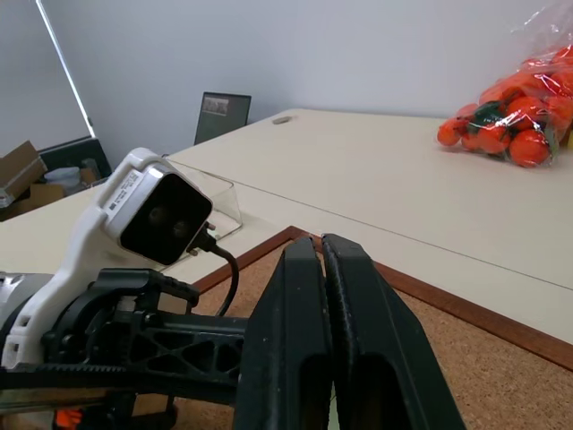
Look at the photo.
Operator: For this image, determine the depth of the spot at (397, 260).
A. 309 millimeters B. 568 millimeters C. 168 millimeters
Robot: A
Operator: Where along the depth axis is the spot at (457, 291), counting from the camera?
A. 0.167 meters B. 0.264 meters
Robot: B
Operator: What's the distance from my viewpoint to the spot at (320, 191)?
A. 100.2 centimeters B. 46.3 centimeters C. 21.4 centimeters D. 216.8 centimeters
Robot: B
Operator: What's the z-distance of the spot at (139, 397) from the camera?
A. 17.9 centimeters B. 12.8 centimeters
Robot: B
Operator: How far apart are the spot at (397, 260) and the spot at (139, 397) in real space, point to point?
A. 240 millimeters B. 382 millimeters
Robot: A
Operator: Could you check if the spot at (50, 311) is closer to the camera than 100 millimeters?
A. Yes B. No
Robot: B
